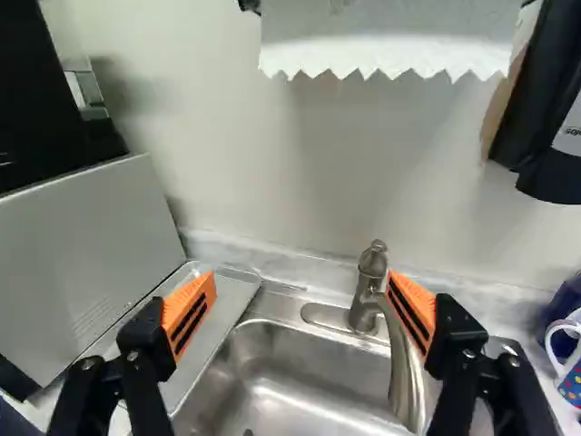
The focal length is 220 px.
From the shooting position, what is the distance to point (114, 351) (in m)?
0.421

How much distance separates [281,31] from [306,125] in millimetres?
215

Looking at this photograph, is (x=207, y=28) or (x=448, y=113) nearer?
(x=448, y=113)

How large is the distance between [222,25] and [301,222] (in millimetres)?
386

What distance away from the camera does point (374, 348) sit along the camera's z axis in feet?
1.411

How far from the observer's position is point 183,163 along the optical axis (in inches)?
20.71

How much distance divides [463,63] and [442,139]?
21.8 cm

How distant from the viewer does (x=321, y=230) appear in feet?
1.663

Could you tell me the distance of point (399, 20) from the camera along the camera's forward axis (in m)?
0.161

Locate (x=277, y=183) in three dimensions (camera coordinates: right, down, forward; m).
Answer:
(-0.048, -0.099, 0.478)

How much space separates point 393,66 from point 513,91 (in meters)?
0.258

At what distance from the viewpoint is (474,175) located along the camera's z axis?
36.2cm

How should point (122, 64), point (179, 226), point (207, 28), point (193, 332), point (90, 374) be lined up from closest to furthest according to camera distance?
point (90, 374) < point (193, 332) < point (207, 28) < point (122, 64) < point (179, 226)

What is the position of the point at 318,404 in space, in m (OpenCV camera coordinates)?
(0.045, 0.416, 0.510)

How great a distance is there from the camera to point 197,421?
1.199 feet

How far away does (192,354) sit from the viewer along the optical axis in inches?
16.86

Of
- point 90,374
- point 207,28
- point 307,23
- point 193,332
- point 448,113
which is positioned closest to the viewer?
point 90,374

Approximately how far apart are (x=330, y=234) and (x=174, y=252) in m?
0.408

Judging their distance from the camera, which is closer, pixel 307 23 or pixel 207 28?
pixel 307 23

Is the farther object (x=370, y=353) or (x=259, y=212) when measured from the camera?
(x=259, y=212)

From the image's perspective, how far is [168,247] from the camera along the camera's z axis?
546 mm

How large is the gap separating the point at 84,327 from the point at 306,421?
0.494 metres

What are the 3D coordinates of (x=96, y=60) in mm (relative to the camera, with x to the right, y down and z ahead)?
(-440, -365, 453)
